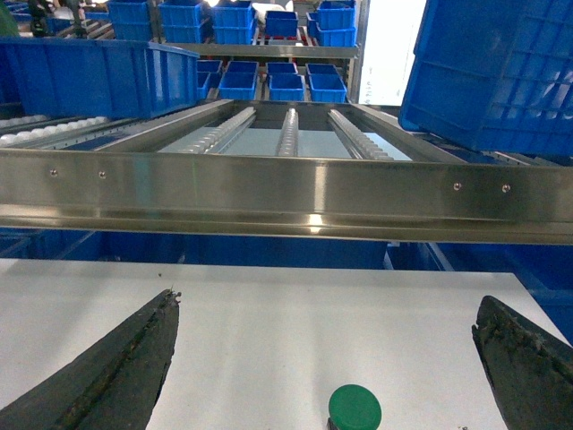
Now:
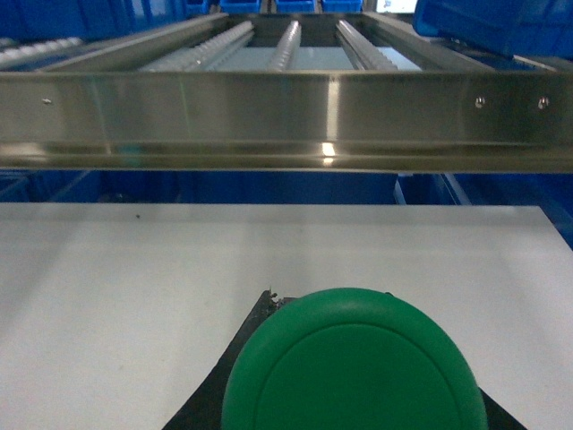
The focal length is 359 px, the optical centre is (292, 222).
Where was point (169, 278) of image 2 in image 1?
[191, 330]
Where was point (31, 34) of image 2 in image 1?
[65, 112]
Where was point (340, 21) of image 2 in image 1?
[332, 111]
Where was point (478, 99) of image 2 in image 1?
[455, 184]
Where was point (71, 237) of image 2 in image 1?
[98, 292]
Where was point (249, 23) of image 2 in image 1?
[252, 108]
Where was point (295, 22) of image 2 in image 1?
[293, 110]
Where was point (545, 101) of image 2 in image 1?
[507, 187]
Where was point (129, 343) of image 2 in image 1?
hidden
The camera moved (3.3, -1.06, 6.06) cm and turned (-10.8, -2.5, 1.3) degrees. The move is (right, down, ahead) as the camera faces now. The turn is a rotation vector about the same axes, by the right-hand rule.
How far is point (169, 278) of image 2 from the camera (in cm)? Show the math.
Same point in image 1: (191, 330)
Lens distortion: small
With the camera's turn undone = (191, 330) rotated by (10.8, 2.5, -1.3) degrees = (213, 261)
Shift in x = 213 - 169 = 44 px
Pixels from centre = 213 - 292 = -79 px
Depth = (focal length * move right - pixels from centre * move ahead) / shift = (359 * 3.3 - (-79) * 6.06) / 44 = (1184.7 - (-478.74)) / 44 = 1663.44 / 44 = 37.8 cm
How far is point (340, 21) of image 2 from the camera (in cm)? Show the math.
Same point in image 1: (332, 111)
Lens distortion: small
With the camera's turn undone = (332, 111) rotated by (10.8, 2.5, -1.3) degrees = (348, 29)
Shift in x = 348 - 340 = 8 px, too small to triangulate
Depth by eye ~ 114.8 cm
